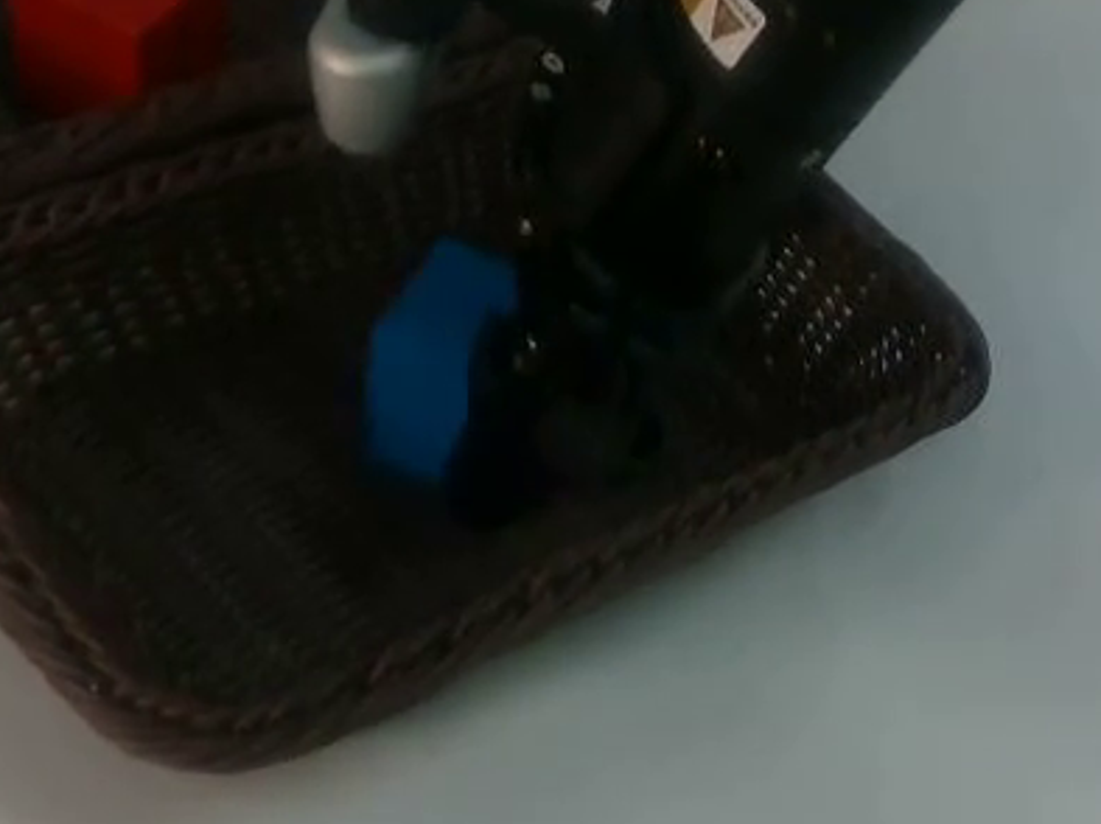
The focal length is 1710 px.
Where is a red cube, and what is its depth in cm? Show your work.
Location: (105, 29)
Opposite edges: (15, 37), (228, 37)
Size in pixels = 228 - 15 = 213 px
Actual size: about 6.7 cm
Depth = focal length * actual size / size in pixels = 1710 * 6.7 / 213 = 53.8 cm
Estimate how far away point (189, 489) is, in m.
0.497
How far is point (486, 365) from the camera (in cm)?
47.4
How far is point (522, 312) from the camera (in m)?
0.456
